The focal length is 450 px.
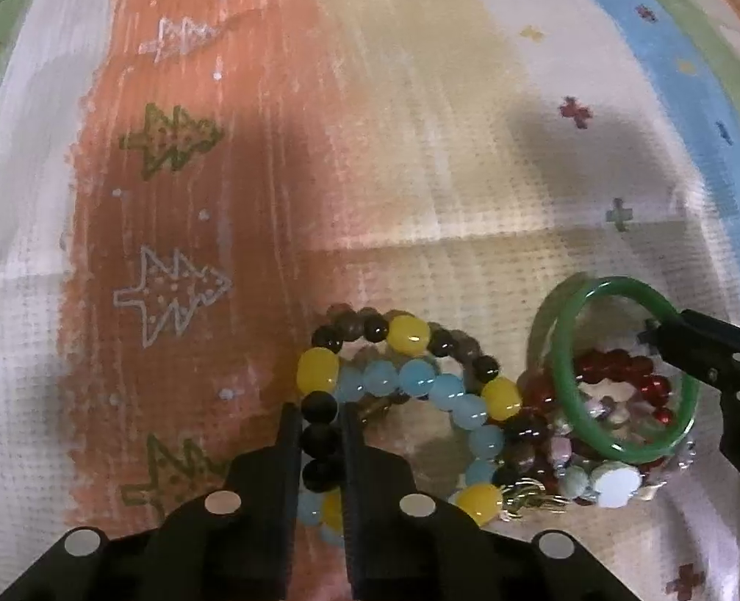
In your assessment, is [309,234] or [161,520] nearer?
[161,520]

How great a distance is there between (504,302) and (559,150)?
83mm

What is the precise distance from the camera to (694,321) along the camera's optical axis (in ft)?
0.454

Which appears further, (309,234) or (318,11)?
(318,11)

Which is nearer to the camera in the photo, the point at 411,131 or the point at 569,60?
the point at 411,131

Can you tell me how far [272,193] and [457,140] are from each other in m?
0.081

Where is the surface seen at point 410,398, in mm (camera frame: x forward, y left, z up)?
(145, -14, -32)

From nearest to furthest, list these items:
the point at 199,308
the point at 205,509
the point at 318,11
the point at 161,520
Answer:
the point at 205,509, the point at 161,520, the point at 199,308, the point at 318,11

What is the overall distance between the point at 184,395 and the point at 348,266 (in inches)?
2.79

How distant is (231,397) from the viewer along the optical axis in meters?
0.136

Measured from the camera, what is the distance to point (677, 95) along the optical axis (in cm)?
22.2

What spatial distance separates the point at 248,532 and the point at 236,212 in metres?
0.117

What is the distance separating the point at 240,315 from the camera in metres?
0.145

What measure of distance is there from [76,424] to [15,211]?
0.309 feet

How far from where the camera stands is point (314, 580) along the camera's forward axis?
121 millimetres

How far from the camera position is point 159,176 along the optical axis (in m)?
0.155

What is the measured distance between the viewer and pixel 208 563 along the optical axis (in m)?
0.058

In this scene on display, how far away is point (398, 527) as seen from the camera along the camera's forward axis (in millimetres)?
73

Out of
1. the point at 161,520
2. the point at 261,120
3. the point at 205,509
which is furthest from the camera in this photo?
the point at 261,120

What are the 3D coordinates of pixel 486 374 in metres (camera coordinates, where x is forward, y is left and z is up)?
(0.146, -0.039, -0.024)

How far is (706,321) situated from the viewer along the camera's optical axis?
139 millimetres

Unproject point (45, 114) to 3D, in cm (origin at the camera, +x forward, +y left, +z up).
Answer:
(15.6, 14.6, 8.8)

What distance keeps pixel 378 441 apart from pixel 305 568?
0.048m
